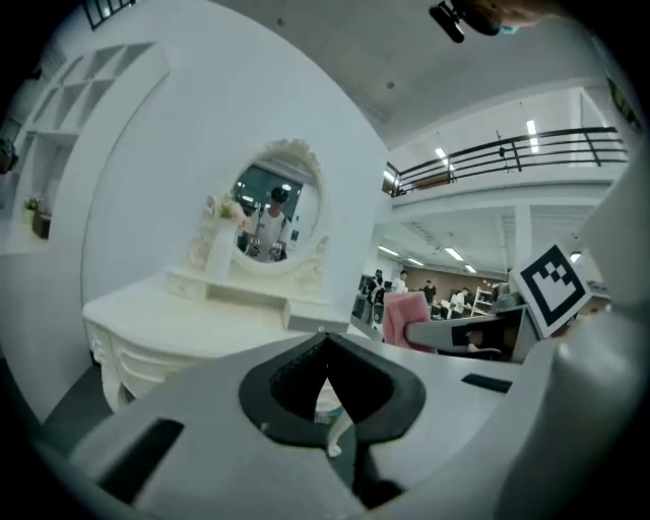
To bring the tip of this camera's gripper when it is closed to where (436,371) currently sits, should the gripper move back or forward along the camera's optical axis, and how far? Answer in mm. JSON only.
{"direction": "back", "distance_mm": 58}

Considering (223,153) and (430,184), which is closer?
(223,153)

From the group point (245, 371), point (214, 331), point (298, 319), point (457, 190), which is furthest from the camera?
point (457, 190)

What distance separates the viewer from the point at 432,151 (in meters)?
3.21

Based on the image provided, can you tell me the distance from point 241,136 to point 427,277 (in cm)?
647.9

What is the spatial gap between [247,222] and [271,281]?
29.3 centimetres

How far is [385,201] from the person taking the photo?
9.943 ft

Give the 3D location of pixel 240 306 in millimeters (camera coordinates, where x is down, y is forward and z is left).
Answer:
(197, 561, 339)

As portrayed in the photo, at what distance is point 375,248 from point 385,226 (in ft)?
2.52

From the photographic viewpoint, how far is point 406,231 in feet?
11.77

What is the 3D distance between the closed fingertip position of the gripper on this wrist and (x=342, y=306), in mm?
828

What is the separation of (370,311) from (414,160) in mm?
4441

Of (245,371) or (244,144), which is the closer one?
(245,371)

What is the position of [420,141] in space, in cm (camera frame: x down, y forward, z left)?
(-314.1, 313.6, -262.1)

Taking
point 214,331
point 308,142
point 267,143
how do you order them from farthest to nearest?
point 308,142, point 267,143, point 214,331

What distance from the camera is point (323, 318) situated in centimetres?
53.8

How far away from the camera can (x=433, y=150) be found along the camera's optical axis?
318.9cm

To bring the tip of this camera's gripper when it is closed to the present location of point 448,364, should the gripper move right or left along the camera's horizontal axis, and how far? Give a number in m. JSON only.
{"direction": "right", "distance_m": 0.055}

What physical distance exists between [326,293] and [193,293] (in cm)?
62.9

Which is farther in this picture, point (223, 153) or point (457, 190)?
point (457, 190)

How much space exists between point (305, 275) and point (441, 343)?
69.7cm

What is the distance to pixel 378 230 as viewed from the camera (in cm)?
433.4

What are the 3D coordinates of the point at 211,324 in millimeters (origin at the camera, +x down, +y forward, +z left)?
(201, 378, 336)

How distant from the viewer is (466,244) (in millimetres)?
3337

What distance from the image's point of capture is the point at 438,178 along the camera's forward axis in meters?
2.46

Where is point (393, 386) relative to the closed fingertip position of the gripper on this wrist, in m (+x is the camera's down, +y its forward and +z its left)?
(0.000, -0.061, -0.021)

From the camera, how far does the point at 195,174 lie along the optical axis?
20.36 inches
